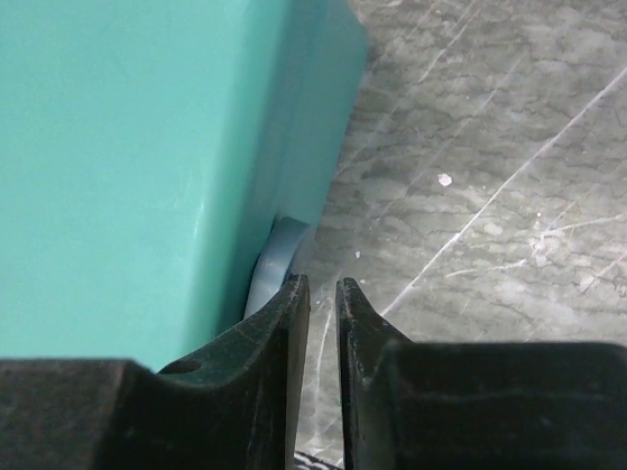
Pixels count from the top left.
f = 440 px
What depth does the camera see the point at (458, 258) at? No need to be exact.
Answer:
256mm
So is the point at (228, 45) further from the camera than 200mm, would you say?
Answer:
Nope
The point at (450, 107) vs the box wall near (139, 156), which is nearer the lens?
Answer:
The box wall near (139, 156)
